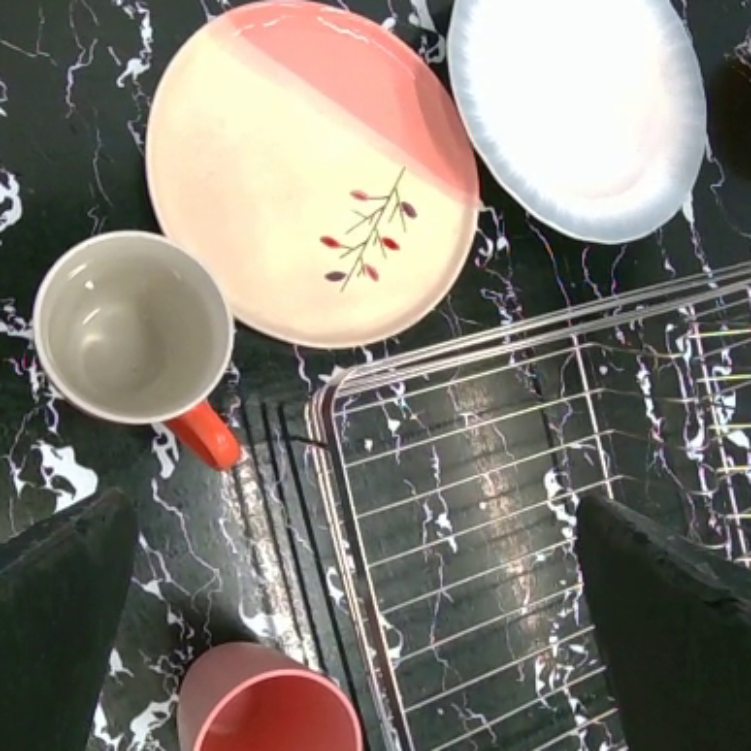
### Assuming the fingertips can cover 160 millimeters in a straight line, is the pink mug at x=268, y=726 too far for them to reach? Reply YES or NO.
YES

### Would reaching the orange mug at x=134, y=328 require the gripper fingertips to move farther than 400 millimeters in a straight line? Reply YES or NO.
NO

